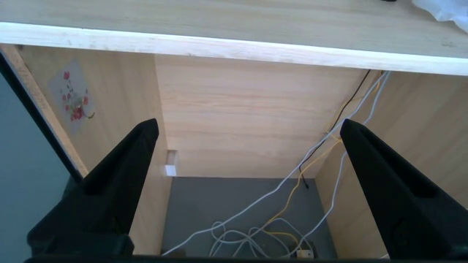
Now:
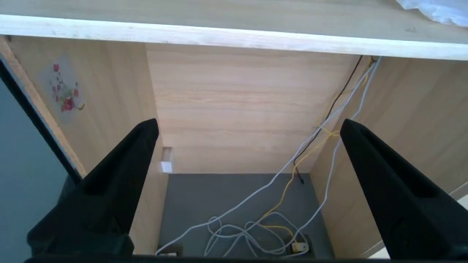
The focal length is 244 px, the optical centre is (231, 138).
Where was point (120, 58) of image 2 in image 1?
[129, 62]
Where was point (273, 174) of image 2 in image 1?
[280, 180]
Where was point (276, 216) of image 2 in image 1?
[280, 222]
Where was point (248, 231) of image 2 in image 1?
[252, 238]
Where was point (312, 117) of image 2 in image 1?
[320, 123]
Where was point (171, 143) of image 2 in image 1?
[176, 146]
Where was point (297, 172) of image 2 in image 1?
[302, 178]
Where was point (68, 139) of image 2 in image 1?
[77, 150]
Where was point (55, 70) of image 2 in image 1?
[66, 78]
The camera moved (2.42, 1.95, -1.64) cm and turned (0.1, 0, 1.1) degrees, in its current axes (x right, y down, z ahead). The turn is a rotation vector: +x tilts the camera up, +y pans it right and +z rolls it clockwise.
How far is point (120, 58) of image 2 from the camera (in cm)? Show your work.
In image 1: (129, 62)
Lens distortion: small
Without the rotation = (129, 62) rotated by (-0.1, 0, -1.1) degrees = (128, 64)
Parallax in x = 128 - 120 = 8 px, too small to triangulate
Depth: about 52.1 cm
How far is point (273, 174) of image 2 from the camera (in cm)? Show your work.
In image 1: (280, 180)
Lens distortion: small
Without the rotation = (280, 180) rotated by (-0.1, 0, -1.1) degrees = (281, 179)
Parallax in x = 281 - 273 = 8 px, too small to triangulate
Depth: about 119.4 cm
